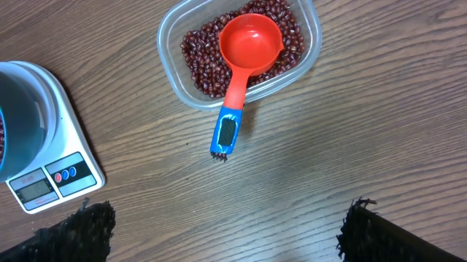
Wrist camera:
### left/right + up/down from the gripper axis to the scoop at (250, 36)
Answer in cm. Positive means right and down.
2.0, -5.7

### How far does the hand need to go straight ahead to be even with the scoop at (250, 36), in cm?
21.5

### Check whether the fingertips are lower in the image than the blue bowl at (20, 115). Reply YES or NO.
YES

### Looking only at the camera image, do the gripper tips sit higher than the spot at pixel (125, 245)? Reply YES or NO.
YES

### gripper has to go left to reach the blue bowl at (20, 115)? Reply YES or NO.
YES

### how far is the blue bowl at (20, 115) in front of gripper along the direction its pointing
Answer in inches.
7.2

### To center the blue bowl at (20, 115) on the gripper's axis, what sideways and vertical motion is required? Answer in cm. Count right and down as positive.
-24.8, 2.7

